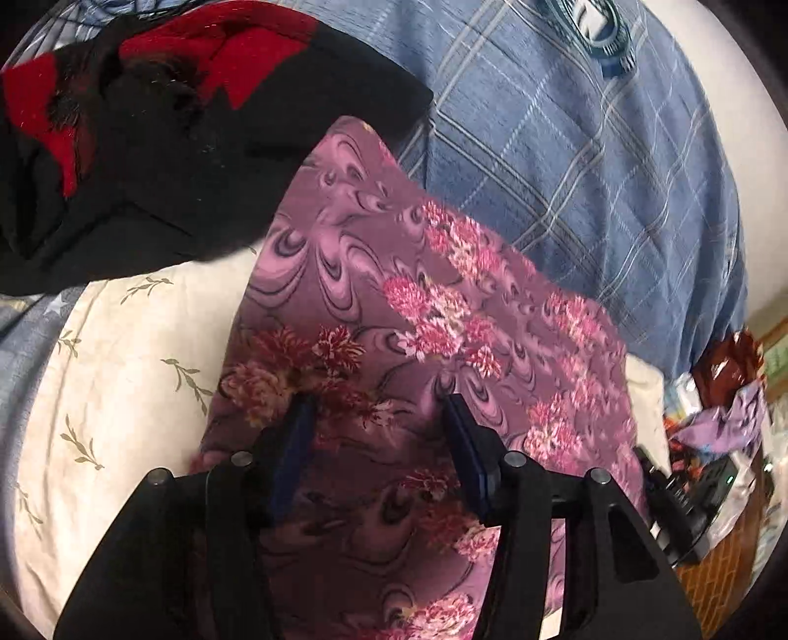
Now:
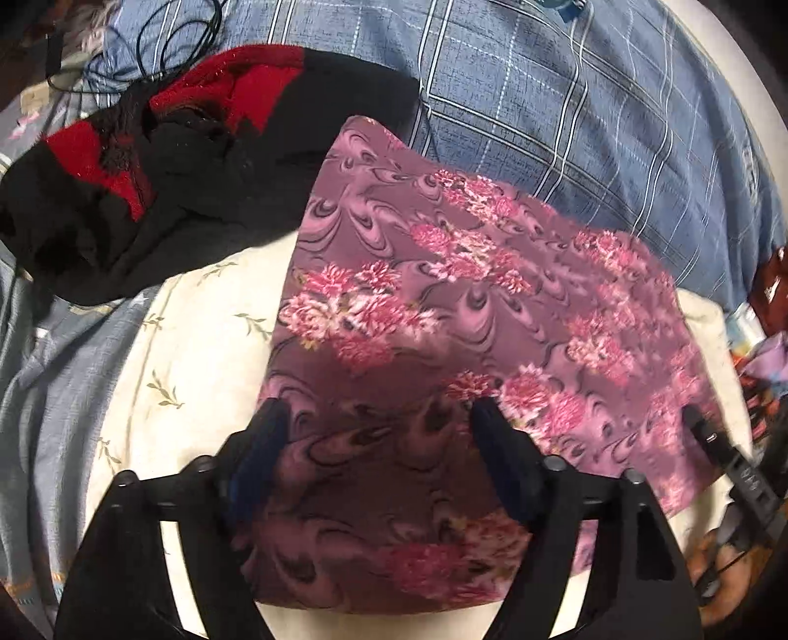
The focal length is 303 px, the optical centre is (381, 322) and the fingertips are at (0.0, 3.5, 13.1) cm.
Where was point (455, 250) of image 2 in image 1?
[428, 314]
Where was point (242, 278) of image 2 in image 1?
[176, 304]
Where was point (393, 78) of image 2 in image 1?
[405, 80]
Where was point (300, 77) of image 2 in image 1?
[302, 54]
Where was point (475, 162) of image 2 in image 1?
[463, 197]
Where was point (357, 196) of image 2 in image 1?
[331, 227]
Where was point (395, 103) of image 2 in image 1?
[398, 110]
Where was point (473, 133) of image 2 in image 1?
[471, 165]
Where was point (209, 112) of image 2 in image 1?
[182, 74]
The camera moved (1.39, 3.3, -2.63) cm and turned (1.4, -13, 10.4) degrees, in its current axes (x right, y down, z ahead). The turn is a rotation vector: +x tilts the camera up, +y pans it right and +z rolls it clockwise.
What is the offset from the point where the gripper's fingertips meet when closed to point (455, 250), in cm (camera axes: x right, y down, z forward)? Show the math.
Match in image 1: (428, 314)
Lens distortion: small
Corrected for the turn = (428, 314) rotated by (-1.4, 13, -10.4) degrees = (500, 306)
Disparity in y = 306 - 250 = 56 px
Pixels from centre = 306 - 322 = -16 px
Depth = (focal length * move down - pixels from centre * move ahead) / disparity = (303 * 3.3 - (-16) * (-2.63)) / 56 = (999.9 - 42.08) / 56 = 957.82 / 56 = 17.1 cm
Right of the camera: about 4.4 cm
Down from the camera: about -4.3 cm
From the fingertips = (right, down, depth) - fingertips = (4.4, -4.3, 17.1) - (0.0, 3.5, 13.1) = (4.4, -7.8, 4.0) cm
Would the fingertips close on that exact spot? no
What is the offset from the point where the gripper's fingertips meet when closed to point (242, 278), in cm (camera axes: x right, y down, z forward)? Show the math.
Match in image 1: (176, 304)
Lens distortion: too large to triangulate
Estimated depth: about 15.0 cm
Right of the camera: about -7.5 cm
Down from the camera: about -2.4 cm
From the fingertips = (right, down, depth) - fingertips = (-7.5, -2.4, 15.0) - (0.0, 3.5, 13.1) = (-7.5, -5.9, 1.9) cm
Would the fingertips close on that exact spot? no
